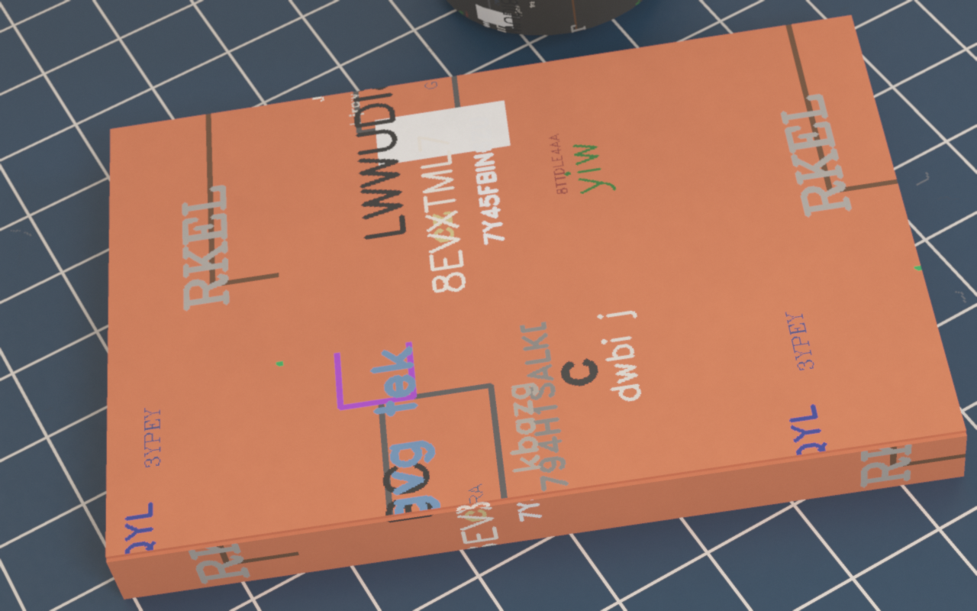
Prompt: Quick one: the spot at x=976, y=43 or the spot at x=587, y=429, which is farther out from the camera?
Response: spot at x=976, y=43

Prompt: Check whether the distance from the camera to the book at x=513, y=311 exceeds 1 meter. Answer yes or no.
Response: No.

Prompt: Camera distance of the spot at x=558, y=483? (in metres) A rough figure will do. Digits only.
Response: 0.57

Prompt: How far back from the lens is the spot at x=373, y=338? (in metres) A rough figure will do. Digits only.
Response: 0.61

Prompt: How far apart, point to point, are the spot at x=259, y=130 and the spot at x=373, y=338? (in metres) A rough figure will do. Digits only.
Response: 0.09

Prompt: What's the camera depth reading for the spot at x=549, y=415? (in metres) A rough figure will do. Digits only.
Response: 0.58

